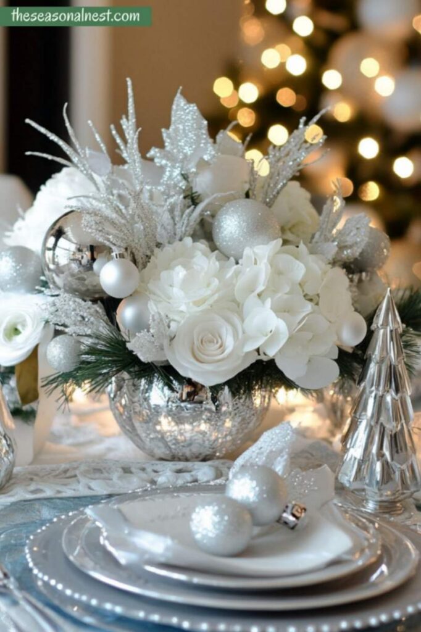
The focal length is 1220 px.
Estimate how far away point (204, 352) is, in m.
1.16
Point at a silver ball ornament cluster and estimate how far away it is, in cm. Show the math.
Position in the image: (244, 510)
Opposite edges: (193, 537), (286, 488)
Apparent size = sqrt((286 - 193)**2 + (537 - 488)**2) = 105 px
Real size ~ 7.9 cm
Depth = focal length * real size / apparent size = 1220 * 7.9 / 105 = 91.8 cm
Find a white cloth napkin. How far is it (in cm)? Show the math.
Position in the image: (266, 547)
Opposite edges: (104, 537), (337, 509)
Apparent size = sqrt((337 - 104)**2 + (537 - 509)**2) = 235 px
Real size ~ 17.8 cm
Depth = focal length * real size / apparent size = 1220 * 17.8 / 235 = 92.4 cm
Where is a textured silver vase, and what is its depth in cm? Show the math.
Position in the image: (184, 418)
Opposite edges: (112, 410), (257, 425)
Apparent size = sqrt((257 - 112)**2 + (425 - 410)**2) = 146 px
Real size ~ 15.2 cm
Depth = focal length * real size / apparent size = 1220 * 15.2 / 146 = 127.0 cm
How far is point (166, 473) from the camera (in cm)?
123.7
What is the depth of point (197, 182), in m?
1.30
